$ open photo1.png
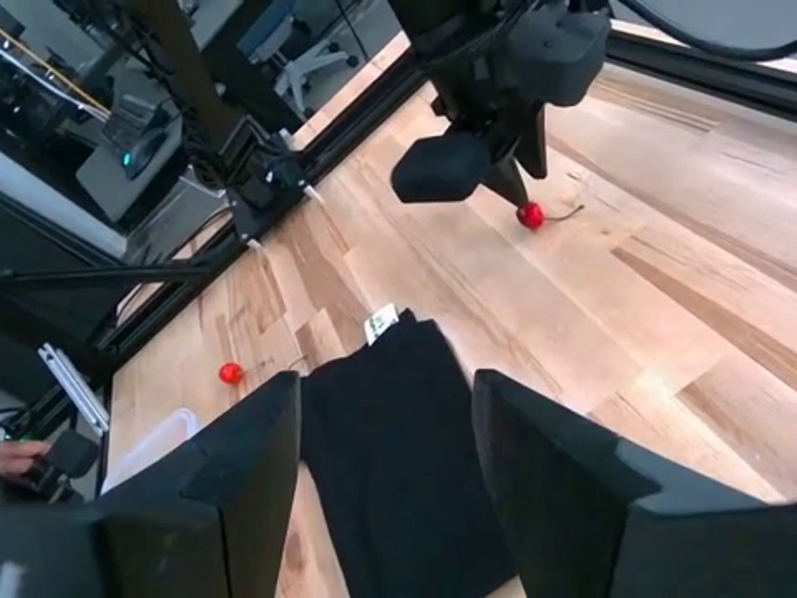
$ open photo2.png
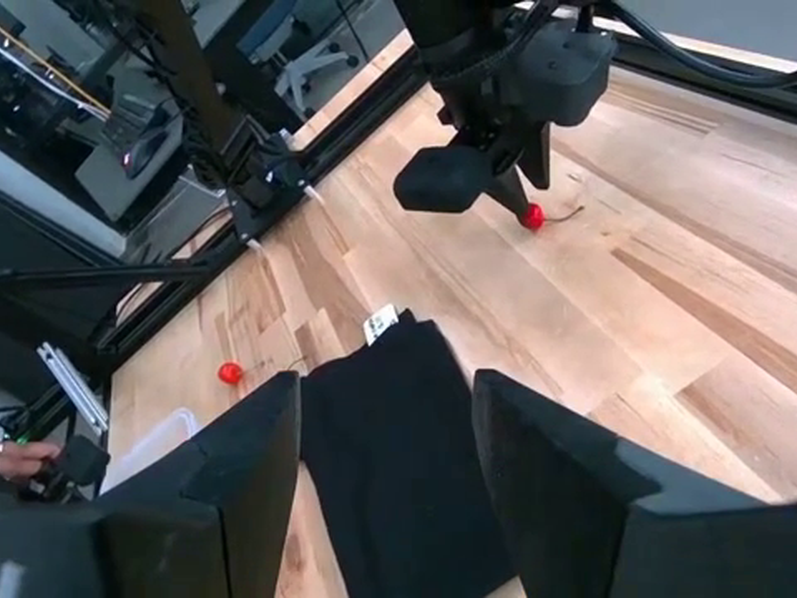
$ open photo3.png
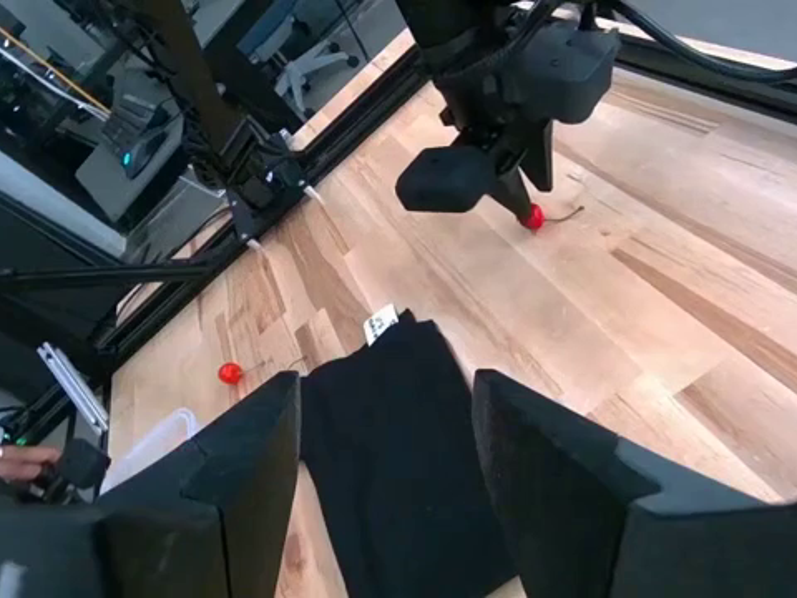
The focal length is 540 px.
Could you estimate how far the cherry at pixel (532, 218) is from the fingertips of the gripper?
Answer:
Approx. 15.0 inches.
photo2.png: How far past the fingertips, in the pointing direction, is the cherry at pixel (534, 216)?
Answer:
Approx. 13.7 inches.
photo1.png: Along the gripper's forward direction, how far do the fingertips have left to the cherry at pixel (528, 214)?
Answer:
Approx. 13.8 inches.
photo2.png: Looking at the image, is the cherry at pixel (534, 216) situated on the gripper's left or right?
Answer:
Right.
